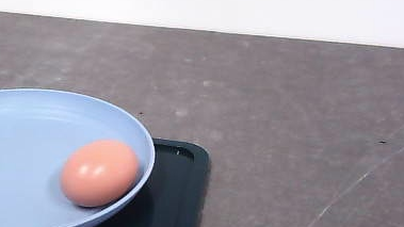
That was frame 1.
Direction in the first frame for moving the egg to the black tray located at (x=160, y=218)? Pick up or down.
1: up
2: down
2
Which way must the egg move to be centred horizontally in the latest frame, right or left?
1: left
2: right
2
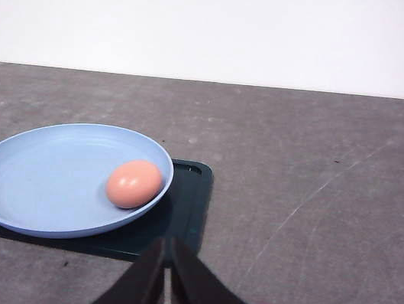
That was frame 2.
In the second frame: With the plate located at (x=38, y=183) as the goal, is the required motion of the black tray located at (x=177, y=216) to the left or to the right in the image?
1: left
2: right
1
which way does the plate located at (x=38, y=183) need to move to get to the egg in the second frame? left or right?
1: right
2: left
1
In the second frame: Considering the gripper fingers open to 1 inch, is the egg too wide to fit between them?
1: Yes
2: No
1
